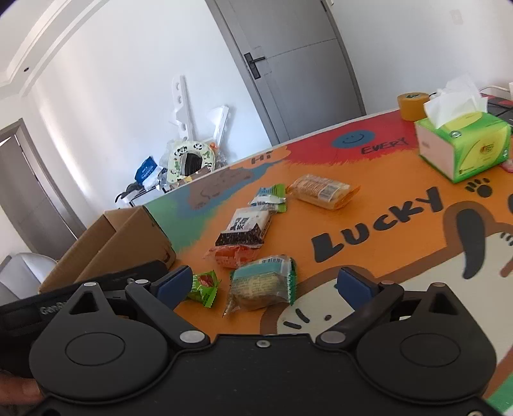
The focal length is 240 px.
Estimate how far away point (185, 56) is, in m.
1.542
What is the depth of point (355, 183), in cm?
32.1
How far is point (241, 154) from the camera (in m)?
2.005
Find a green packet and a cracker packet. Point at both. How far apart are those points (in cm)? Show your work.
Green packet: at (205, 283), depth ≈ 24.8 cm
Cracker packet: at (266, 282), depth ≈ 21.2 cm
Gap in the image plane ≈ 6.7 cm
Depth gap = 24.8 − 21.2 = 3.6 cm
Straight-line distance = √(gap in the image plane² + depth gap²) = √(6.7² + 3.6²) = 7.6 cm
